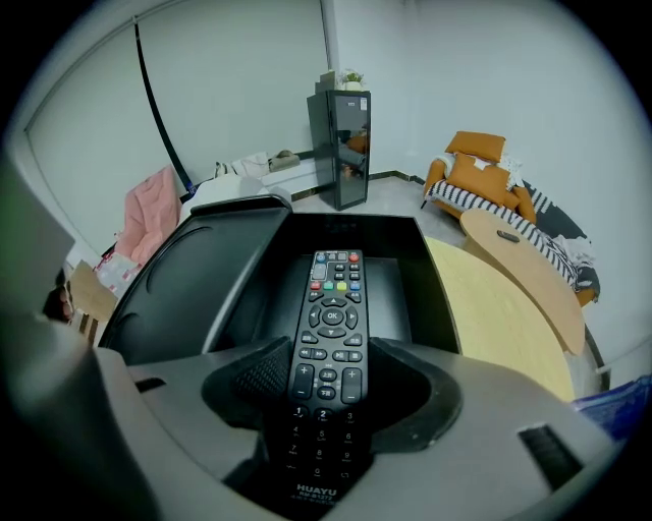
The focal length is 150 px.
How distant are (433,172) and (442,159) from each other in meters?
0.155

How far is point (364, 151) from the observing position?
3.855 feet

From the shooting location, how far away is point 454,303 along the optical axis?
12.7 centimetres

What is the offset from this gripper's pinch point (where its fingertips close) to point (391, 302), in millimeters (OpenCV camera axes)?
(64, -15, 24)

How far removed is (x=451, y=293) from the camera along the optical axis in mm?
135

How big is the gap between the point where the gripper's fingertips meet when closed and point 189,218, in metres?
0.198

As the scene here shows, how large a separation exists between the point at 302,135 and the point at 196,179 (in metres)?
1.241

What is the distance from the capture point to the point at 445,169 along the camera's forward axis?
3.483ft

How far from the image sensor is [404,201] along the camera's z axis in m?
1.578

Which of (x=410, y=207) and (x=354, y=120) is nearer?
(x=354, y=120)

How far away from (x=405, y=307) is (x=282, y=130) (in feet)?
6.252

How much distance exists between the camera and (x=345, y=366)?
0.082 metres

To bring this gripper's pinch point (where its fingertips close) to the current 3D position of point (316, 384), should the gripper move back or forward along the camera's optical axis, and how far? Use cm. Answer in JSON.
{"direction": "back", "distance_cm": 2.9}

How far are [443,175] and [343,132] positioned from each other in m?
0.968

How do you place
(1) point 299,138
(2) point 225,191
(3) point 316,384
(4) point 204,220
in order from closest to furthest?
(3) point 316,384, (4) point 204,220, (2) point 225,191, (1) point 299,138

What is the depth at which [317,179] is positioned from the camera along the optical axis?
1.550 meters

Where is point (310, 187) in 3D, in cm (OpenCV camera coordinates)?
(-22.0, -86.8, 170.4)

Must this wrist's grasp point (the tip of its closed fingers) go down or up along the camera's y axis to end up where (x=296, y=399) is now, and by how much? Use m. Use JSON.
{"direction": "down", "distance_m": 0.028}

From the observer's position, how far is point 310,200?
1710mm

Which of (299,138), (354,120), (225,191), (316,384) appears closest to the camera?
(316,384)

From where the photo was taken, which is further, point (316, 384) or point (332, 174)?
point (332, 174)

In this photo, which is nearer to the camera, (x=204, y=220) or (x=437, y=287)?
(x=437, y=287)

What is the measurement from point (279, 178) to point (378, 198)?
1113mm

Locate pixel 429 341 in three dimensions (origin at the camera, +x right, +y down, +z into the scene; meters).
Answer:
(0.068, 0.054, 0.086)

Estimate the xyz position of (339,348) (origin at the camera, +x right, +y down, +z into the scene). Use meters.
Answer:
(0.007, 0.056, 0.090)

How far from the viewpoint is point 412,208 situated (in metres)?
1.491

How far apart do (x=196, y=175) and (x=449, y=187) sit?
2470 millimetres
